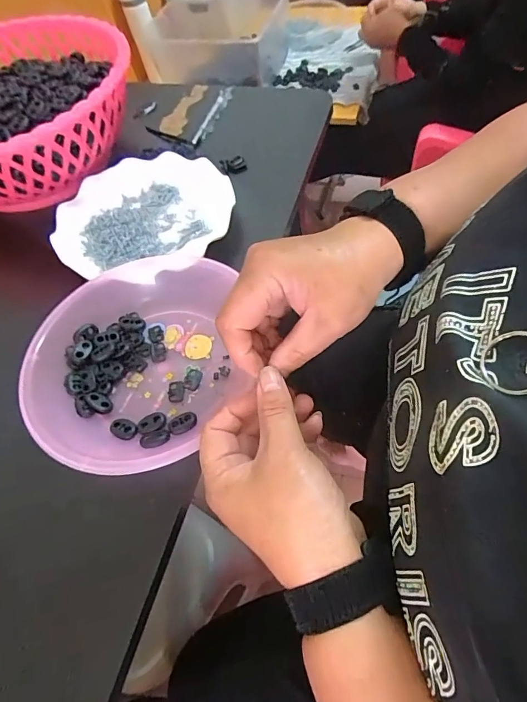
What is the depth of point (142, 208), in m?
0.449
